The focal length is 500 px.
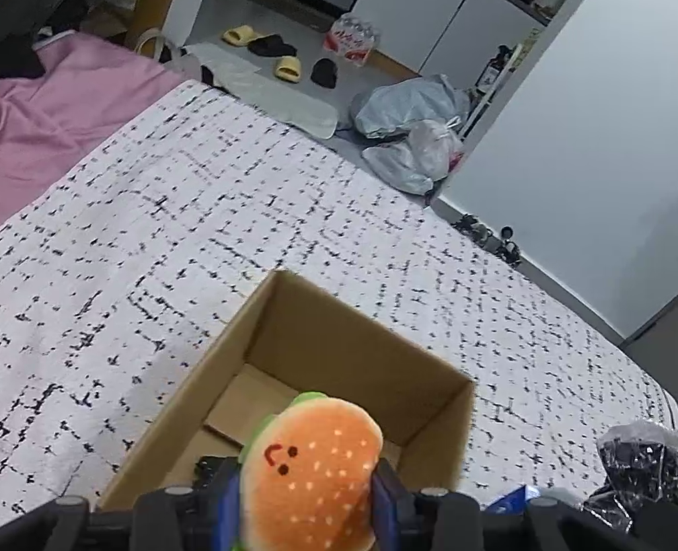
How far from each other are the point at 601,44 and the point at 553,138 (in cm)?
34.5

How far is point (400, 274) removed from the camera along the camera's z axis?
1.827ft

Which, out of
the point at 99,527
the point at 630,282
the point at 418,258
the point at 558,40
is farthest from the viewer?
the point at 630,282

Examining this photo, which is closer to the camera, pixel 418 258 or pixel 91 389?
pixel 91 389

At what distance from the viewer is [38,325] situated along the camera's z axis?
0.998 feet

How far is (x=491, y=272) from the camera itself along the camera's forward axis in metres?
0.651

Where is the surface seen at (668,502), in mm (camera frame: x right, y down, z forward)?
(120, 75, 137)

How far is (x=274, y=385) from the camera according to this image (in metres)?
0.363

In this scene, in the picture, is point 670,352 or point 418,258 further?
point 670,352

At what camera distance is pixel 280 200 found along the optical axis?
21.57 inches

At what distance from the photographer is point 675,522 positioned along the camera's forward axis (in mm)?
123

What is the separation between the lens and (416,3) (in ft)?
7.655

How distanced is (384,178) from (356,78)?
876mm

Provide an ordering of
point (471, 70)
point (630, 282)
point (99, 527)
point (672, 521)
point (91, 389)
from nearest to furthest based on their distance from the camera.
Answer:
point (99, 527) → point (672, 521) → point (91, 389) → point (630, 282) → point (471, 70)

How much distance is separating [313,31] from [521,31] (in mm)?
1102

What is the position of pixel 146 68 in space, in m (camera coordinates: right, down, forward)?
(-0.263, -0.303, 0.632)

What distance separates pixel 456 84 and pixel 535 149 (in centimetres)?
121.6

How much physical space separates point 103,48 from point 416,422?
0.660 metres

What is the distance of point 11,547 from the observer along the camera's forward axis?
6.5 centimetres

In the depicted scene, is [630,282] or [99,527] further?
[630,282]

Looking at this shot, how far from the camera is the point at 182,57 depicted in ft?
3.540

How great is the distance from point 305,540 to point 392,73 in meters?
2.668

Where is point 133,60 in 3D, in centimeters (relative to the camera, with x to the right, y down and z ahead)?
(-28.7, -32.2, 63.5)
